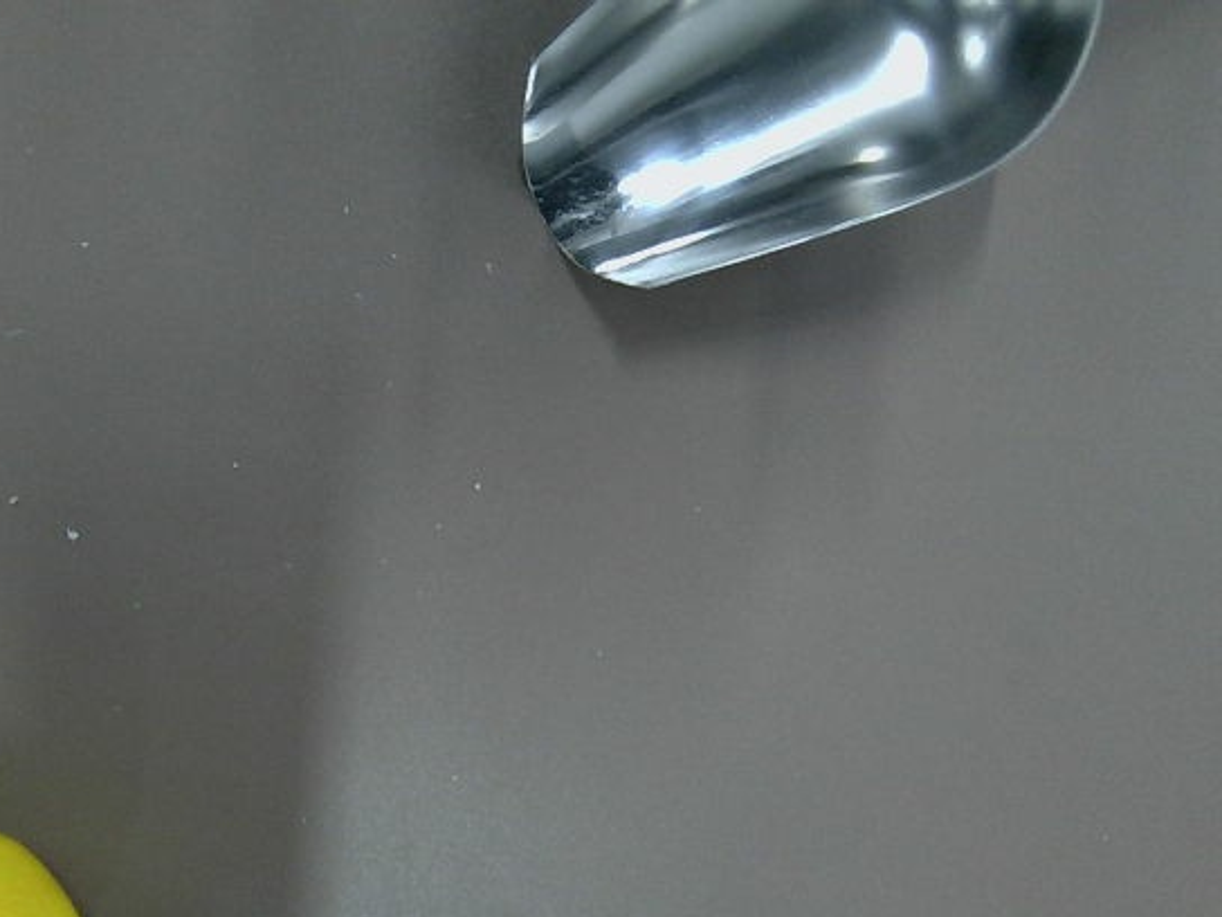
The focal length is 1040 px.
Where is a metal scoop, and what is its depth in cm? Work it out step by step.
Position in the image: (796, 124)
Edge pixels: (522, 143), (1025, 143)
Span in pixels = 1025 - 522 = 503 px
True span ≈ 13.2 cm
Depth = focal length * true span / span in pixels = 1040 * 13.2 / 503 = 27.3 cm
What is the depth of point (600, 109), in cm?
28.5
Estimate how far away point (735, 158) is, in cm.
28.6
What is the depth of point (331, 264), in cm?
30.3
